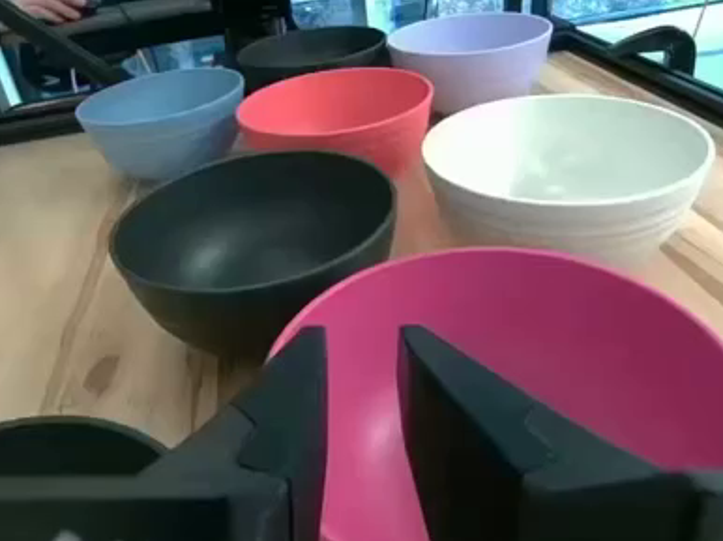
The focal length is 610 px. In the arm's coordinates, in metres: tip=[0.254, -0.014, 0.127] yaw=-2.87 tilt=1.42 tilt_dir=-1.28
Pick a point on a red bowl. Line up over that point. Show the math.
Red bowl: pixel (351, 111)
Going straight down, the gripper lands: below the picture
Offset right in the picture: about 0.012 m
Offset up in the picture: about 0.419 m
Picture right, in the arm's axes = (cos(yaw), sin(yaw)) = (cos(-2.87), sin(-2.87)) = (-0.963, -0.268)
Picture up, in the arm's axes = (-sin(yaw), cos(yaw)) = (0.268, -0.963)
Move = offset right * picture right + offset up * picture up = 0.012 * (-0.963, -0.268) + 0.419 * (0.268, -0.963) = (0.101, -0.407) m
Target = tip + move = (0.254, -0.014) + (0.101, -0.407) = (0.355, -0.421) m
Distance to move = sqrt(0.101^2 + (-0.407)^2) = 0.419 m
Lined up to begin with (within 0.02 m)? 0.419 >= 0.02, so no
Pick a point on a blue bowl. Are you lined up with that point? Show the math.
Blue bowl: pixel (160, 120)
Going straight down, the gripper lands: below the picture
Offset right in the picture: about -0.140 m
Offset up in the picture: about 0.378 m
Picture right, in the arm's axes = (cos(yaw), sin(yaw)) = (cos(-2.87), sin(-2.87)) = (-0.963, -0.268)
Picture up, in the arm's axes = (-sin(yaw), cos(yaw)) = (0.268, -0.963)
Move = offset right * picture right + offset up * picture up = -0.140 * (-0.963, -0.268) + 0.378 * (0.268, -0.963) = (0.236, -0.326) m
Target = tip + move = (0.254, -0.014) + (0.236, -0.326) = (0.490, -0.340) m
Distance to move = sqrt(0.236^2 + (-0.326)^2) = 0.402 m
Lined up (within 0.02 m)? 0.402 >= 0.02, so no
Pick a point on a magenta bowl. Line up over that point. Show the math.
Magenta bowl: pixel (568, 328)
Going straight down, the gripper lands: below the picture
Offset right in the picture: about 0.079 m
Offset up in the picture: about 0.104 m
Picture right, in the arm's axes = (cos(yaw), sin(yaw)) = (cos(-2.87), sin(-2.87)) = (-0.963, -0.268)
Picture up, in the arm's axes = (-sin(yaw), cos(yaw)) = (0.268, -0.963)
Move = offset right * picture right + offset up * picture up = 0.079 * (-0.963, -0.268) + 0.104 * (0.268, -0.963) = (-0.048, -0.121) m
Target = tip + move = (0.254, -0.014) + (-0.048, -0.121) = (0.206, -0.135) m
Distance to move = sqrt((-0.048)^2 + (-0.121)^2) = 0.130 m
Lined up to begin with (within 0.02 m)? 0.130 >= 0.02, so no
